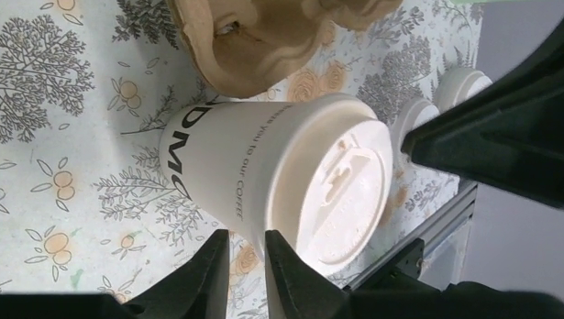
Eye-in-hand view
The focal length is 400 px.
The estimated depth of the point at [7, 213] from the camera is 18.7 cm.
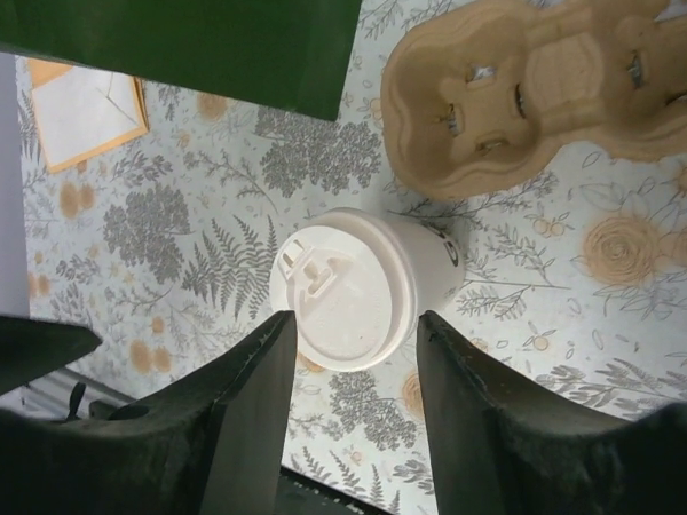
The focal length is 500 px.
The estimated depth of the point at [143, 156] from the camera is 53.3 cm.
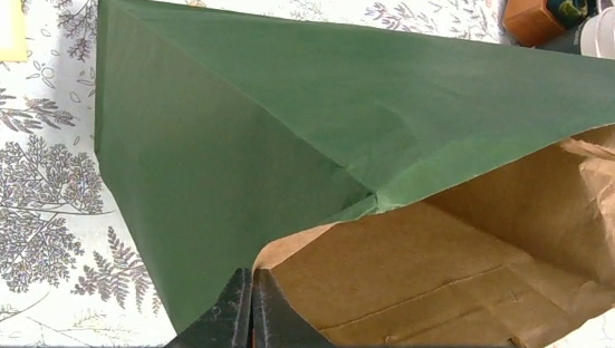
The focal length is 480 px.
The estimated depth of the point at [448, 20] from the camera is 57.0 cm.
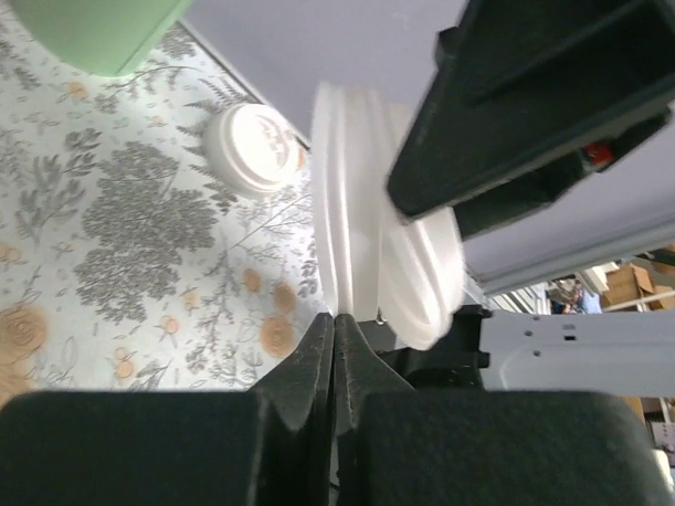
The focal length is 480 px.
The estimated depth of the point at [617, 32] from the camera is 12.2 cm.
